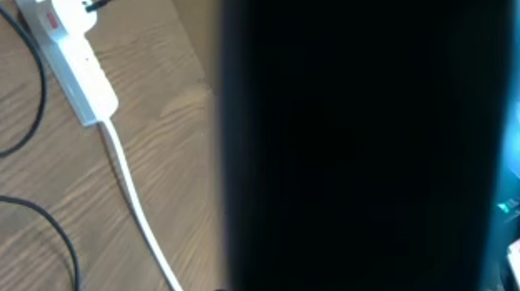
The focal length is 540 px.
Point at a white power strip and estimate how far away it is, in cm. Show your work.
Position in the image: (60, 20)
Opposite edges: (40, 49), (95, 18)
Size in pixels = sqrt((95 - 40)**2 + (49 - 18)**2) = 63 px
Physical size ~ 6.9 cm
Distance = focal length * physical size / size in pixels = 540 * 6.9 / 63 = 59.1 cm
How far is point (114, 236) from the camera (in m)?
0.614
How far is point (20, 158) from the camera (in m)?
0.520
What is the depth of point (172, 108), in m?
0.871
